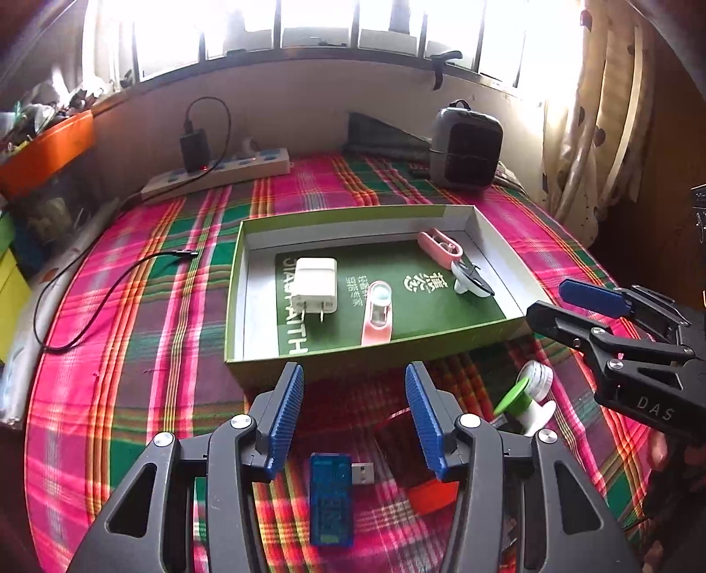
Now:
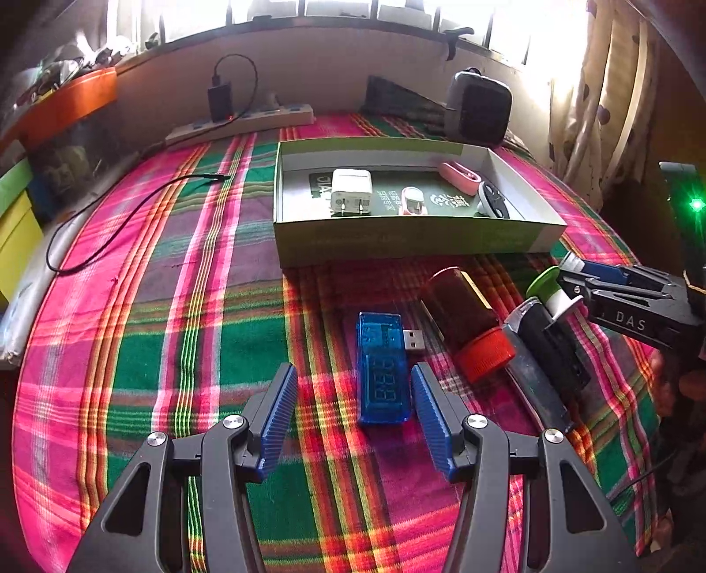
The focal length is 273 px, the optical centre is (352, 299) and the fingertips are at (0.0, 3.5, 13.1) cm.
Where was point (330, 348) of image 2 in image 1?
[288, 476]
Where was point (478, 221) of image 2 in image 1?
[445, 335]
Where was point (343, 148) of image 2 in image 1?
[310, 223]
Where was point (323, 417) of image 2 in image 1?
[283, 534]
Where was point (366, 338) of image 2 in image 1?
[317, 475]
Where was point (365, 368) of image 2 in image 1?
[314, 506]
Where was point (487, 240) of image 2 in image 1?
[458, 344]
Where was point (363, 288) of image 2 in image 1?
[321, 413]
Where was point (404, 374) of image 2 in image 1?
[350, 510]
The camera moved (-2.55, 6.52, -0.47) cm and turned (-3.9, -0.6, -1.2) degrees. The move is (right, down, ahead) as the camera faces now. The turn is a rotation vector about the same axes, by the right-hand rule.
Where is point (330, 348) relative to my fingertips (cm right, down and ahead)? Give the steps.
Match in image 1: (288, 476)
Lens distortion: too large to triangulate
Depth by eye ≈ 13.8 cm
Right of the camera = (x - centre x) × depth / focal length = (330 - 352) × 13.8 / 273 = -1.1 cm
Down from the camera = (y - centre y) × depth / focal length = (348 - 299) × 13.8 / 273 = 2.5 cm
Offset = (right, down, depth) - fingertips = (-1.1, 2.5, 13.8) - (0.0, 3.5, 13.1) = (-1.1, -1.0, 0.7) cm
Would the fingertips close on that exact spot? maybe
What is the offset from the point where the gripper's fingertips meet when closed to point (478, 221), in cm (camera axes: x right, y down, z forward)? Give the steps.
Match in image 1: (445, 335)
Lens distortion: too large to triangulate
Depth by eye ≈ 16.5 cm
Right of the camera ≈ 8.5 cm
Down from the camera ≈ -5.3 cm
Offset = (right, down, depth) - fingertips = (8.5, -5.3, 16.5) - (0.0, 3.5, 13.1) = (8.5, -8.8, 3.4) cm
Would the fingertips close on that exact spot? no
